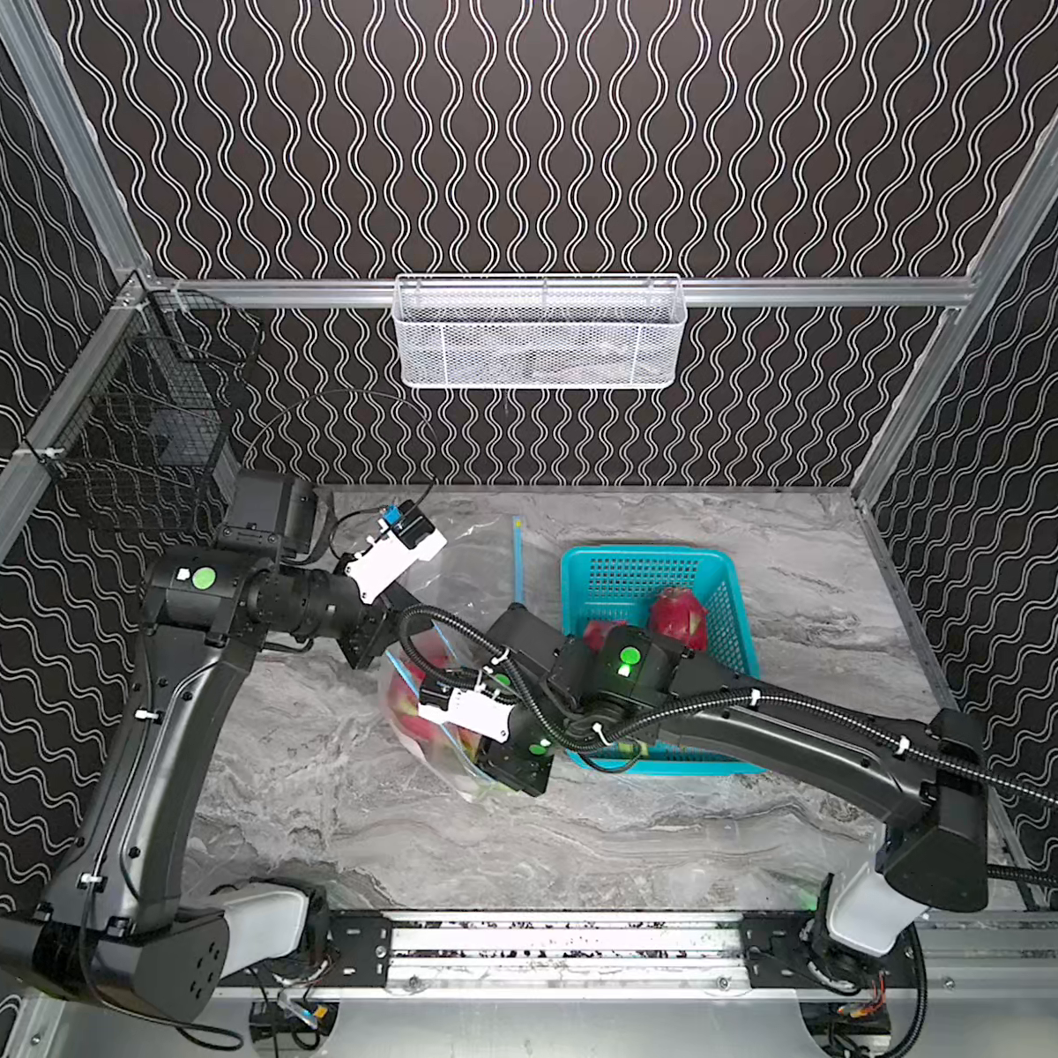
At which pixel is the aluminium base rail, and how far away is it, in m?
(486, 956), 0.771 m
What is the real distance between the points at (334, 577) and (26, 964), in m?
0.32
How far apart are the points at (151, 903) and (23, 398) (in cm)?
60.8
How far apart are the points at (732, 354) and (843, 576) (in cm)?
41.3
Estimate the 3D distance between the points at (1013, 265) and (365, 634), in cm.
99.1
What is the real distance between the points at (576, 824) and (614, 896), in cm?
9.4
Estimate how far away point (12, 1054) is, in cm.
70.5
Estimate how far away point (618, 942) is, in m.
0.78
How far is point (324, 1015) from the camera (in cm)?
73.4
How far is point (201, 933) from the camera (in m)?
0.43
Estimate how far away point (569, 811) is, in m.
0.86
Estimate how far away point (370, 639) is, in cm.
56.9
